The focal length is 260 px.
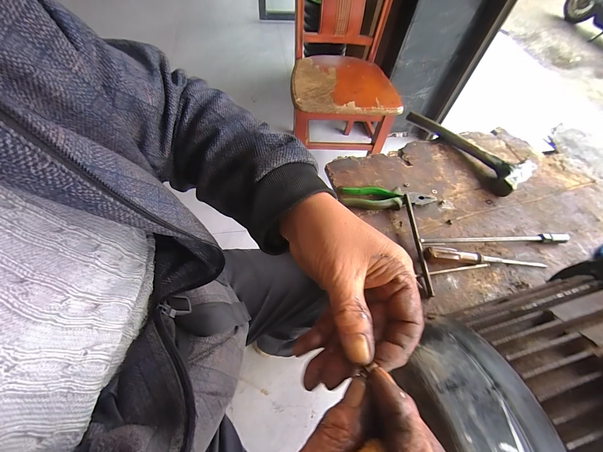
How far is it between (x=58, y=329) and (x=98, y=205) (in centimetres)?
9.4

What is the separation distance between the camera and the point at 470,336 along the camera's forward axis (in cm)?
24.8

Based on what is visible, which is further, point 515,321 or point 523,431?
point 515,321

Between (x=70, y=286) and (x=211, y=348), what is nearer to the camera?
(x=70, y=286)

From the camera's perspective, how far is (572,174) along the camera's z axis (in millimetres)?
606

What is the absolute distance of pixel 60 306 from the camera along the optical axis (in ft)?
0.573

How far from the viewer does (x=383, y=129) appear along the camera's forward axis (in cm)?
108.1

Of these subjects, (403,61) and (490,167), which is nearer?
(490,167)

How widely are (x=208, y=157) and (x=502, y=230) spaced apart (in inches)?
22.08

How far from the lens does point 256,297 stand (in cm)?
51.8

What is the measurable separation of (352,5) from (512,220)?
1.003m

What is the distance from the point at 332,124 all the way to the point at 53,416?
1.595m

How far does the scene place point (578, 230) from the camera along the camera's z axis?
531 mm

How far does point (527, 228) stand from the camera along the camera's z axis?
20.68 inches

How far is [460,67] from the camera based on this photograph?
1210mm

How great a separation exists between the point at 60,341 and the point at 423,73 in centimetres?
155.0

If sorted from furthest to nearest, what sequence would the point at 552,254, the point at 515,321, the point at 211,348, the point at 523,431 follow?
1. the point at 552,254
2. the point at 211,348
3. the point at 515,321
4. the point at 523,431

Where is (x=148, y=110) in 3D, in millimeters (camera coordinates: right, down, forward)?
(-142, -108, 245)

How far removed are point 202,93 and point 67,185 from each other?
19.9cm

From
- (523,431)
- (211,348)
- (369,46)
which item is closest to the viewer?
(523,431)

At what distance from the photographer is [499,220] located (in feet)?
1.750

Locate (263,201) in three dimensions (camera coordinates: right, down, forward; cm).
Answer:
(-3.3, -2.1, 23.0)

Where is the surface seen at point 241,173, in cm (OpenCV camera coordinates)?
(-5.5, -4.9, 24.3)
